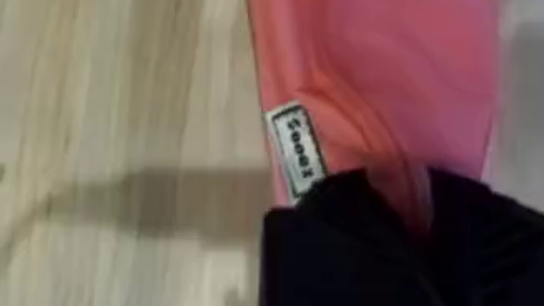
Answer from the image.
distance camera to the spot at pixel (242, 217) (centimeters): 26.1
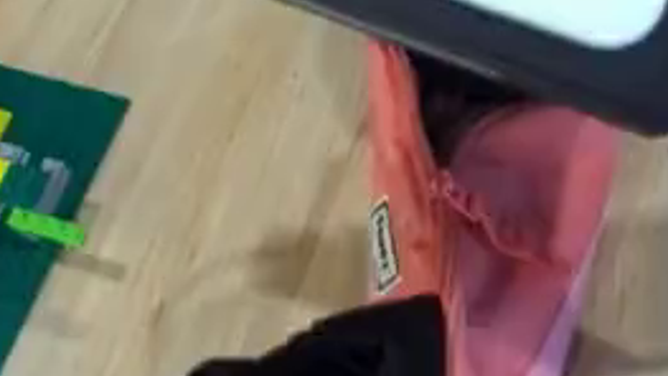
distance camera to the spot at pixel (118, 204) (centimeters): 43.7
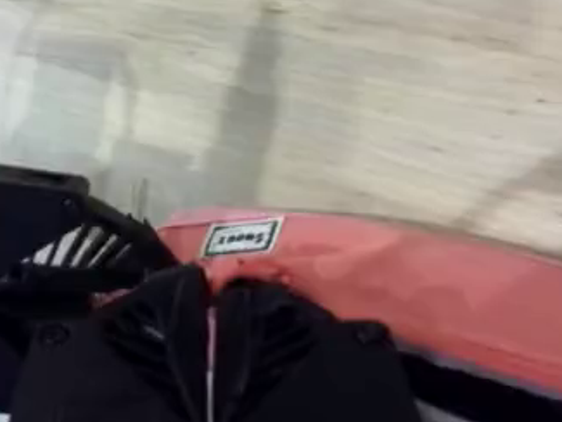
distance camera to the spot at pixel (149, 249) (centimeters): 23.8
